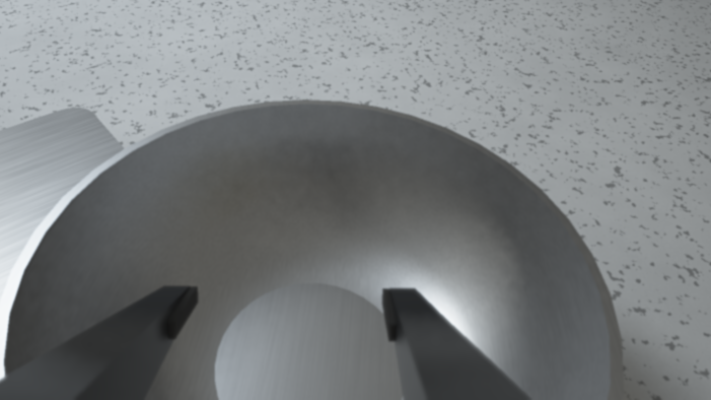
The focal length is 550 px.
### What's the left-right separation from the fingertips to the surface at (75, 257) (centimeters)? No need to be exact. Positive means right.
-7

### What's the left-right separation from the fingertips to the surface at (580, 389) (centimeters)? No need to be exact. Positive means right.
+7

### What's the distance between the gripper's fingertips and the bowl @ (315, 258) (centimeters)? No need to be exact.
9

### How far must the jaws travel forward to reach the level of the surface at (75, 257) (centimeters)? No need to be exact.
3

